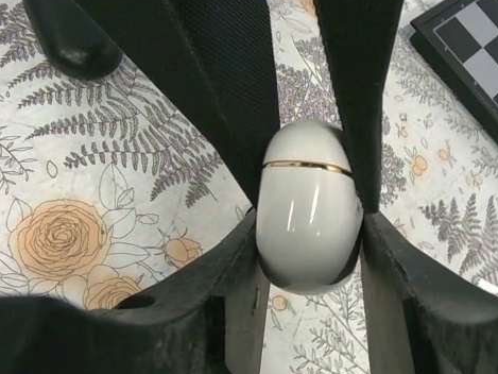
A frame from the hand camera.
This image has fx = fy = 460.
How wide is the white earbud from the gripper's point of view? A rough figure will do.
Approximately 25 millimetres
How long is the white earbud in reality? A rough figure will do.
Approximately 41 millimetres
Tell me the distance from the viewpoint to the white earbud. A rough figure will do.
Approximately 103 millimetres
